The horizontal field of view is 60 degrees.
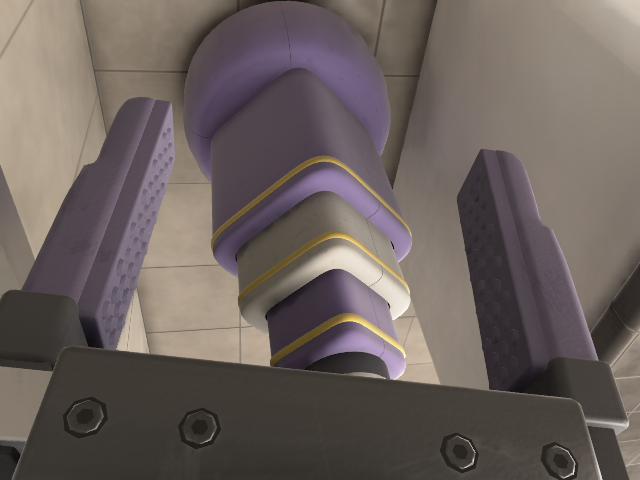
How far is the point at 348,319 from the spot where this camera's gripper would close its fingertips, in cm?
56.3

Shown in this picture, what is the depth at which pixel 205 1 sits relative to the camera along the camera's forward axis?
3.572 ft

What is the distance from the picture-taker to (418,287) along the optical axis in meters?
1.290

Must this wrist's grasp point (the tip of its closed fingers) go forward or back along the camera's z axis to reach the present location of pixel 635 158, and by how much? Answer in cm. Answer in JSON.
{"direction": "forward", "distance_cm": 47.4}

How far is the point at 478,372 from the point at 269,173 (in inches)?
20.51

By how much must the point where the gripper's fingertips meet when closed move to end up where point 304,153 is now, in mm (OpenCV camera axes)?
(-24, -108, 690)

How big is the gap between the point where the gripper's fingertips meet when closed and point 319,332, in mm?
575

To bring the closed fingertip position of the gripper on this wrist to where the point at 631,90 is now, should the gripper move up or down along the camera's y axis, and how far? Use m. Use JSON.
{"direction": "up", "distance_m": 0.144}

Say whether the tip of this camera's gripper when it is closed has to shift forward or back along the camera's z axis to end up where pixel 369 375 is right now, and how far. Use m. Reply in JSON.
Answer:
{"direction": "forward", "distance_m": 0.543}

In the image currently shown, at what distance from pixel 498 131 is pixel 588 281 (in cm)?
31.2

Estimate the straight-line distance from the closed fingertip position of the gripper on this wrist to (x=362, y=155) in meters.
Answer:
0.826

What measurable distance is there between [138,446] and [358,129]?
1.008 meters

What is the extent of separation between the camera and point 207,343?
1852mm

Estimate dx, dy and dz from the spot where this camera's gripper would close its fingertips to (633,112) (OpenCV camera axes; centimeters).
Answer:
(34.2, -11.9, 47.5)

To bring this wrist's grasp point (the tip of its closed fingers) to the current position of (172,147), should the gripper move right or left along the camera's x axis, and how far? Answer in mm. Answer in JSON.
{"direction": "left", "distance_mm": 34}

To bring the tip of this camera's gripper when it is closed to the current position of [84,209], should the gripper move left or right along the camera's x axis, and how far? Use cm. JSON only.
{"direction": "left", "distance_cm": 4.2}

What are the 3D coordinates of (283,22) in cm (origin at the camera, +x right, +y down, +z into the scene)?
(-6.8, -40.2, 102.1)

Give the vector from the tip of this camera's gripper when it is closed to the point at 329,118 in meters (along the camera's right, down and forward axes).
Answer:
(0.015, -0.180, 0.781)

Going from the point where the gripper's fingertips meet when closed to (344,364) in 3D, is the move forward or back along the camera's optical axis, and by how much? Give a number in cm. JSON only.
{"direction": "forward", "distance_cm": 54.1}

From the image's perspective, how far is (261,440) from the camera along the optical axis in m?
0.065
